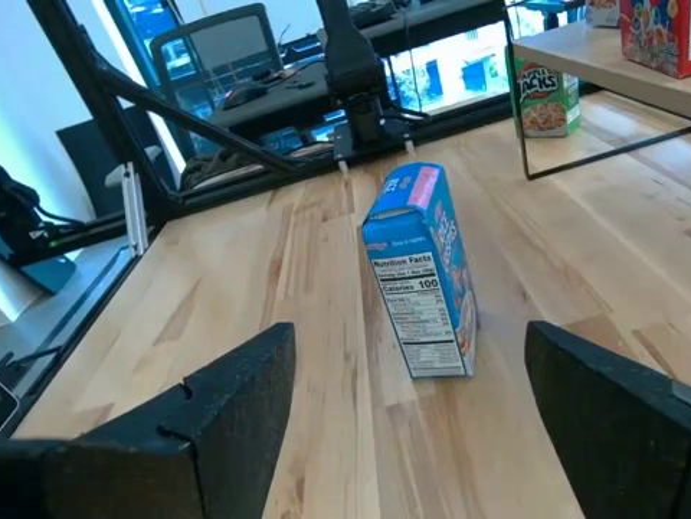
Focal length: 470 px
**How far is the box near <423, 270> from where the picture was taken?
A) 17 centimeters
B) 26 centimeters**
B)

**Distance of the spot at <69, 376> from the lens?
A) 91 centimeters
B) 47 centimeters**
B)

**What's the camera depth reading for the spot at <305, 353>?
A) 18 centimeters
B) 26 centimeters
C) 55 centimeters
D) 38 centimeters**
D)

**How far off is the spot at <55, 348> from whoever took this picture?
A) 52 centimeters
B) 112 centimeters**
A)

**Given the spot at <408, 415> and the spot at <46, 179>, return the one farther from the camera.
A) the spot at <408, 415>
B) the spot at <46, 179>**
B)

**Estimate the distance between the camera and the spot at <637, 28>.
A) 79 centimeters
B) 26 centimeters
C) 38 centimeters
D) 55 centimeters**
B)

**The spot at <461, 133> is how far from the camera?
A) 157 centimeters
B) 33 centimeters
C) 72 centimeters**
C)

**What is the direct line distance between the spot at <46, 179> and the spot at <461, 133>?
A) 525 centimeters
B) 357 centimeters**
B)

